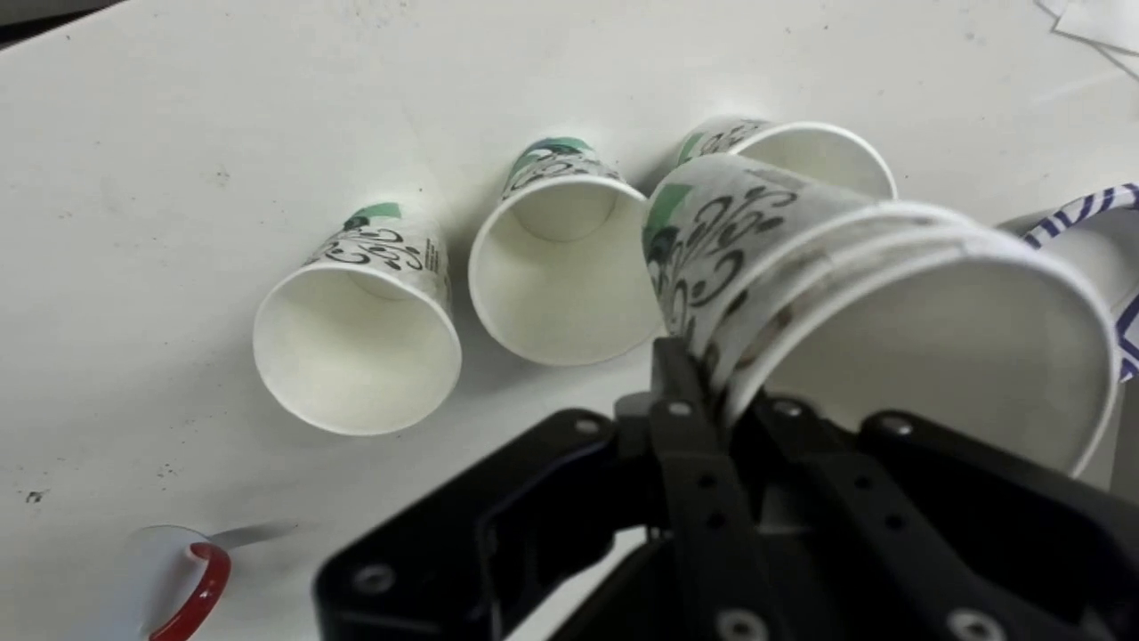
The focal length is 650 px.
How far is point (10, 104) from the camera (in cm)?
32.2
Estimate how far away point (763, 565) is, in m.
0.079
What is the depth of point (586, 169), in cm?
26.5
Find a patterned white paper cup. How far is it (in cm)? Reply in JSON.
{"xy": [358, 354], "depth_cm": 33.7}
